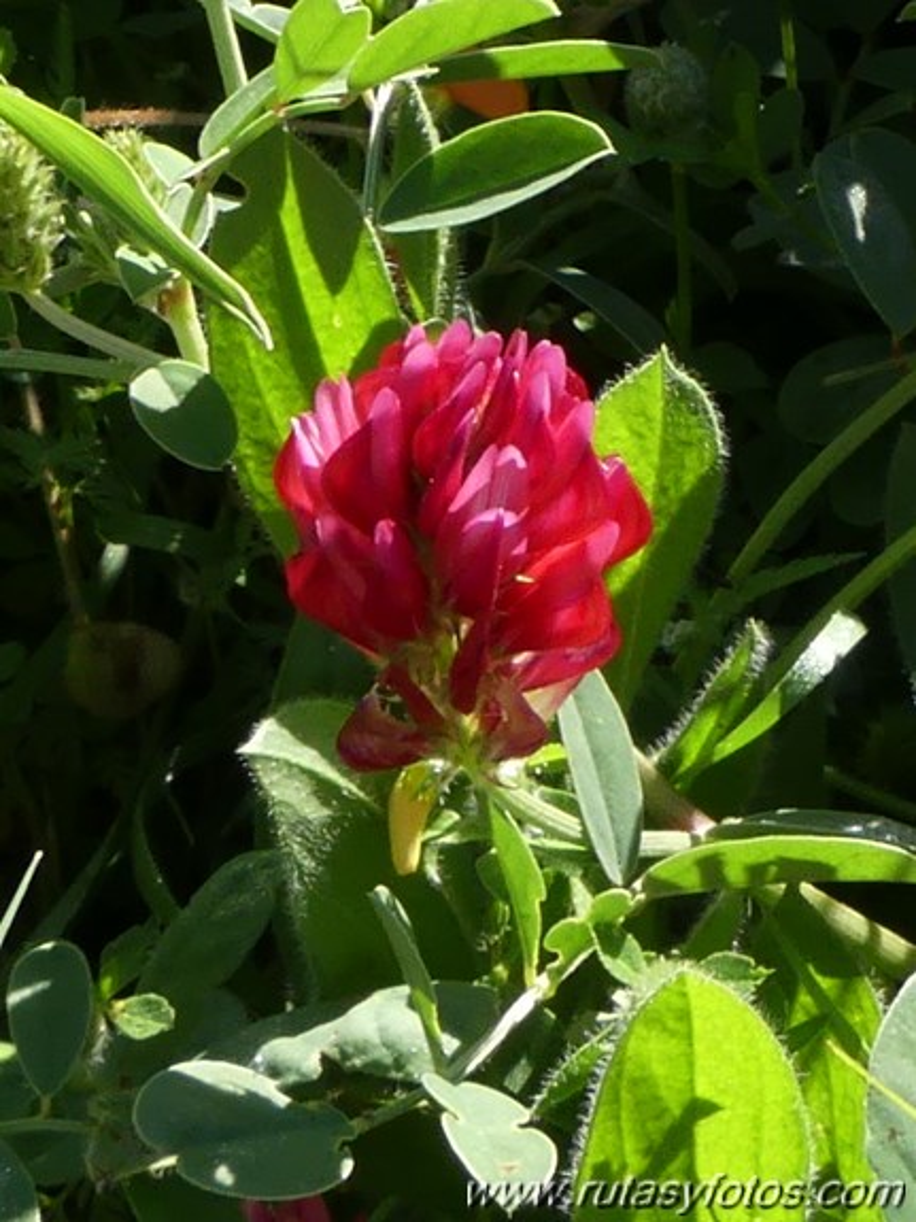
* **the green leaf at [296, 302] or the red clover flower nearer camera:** The red clover flower
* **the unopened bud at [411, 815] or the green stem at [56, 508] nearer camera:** The unopened bud
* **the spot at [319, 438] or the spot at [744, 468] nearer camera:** The spot at [319, 438]
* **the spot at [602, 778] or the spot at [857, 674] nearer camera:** The spot at [602, 778]
